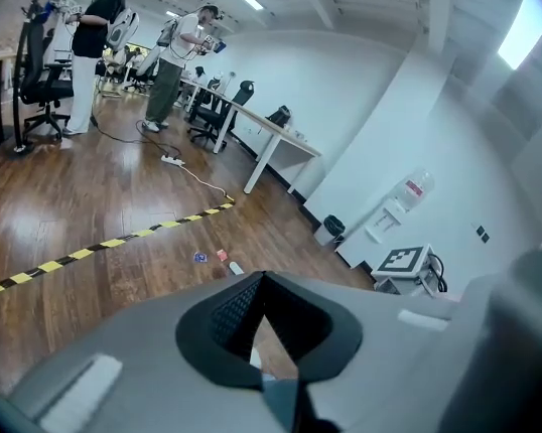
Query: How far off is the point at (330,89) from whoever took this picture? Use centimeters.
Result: 167.0 cm.
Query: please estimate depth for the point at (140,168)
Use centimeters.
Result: 97.4 cm.
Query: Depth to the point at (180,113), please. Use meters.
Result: 2.569 m.
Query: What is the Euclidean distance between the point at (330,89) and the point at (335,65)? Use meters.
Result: 0.410 m.
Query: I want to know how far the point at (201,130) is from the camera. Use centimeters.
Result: 201.8 cm.
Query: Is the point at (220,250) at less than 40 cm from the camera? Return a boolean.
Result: False
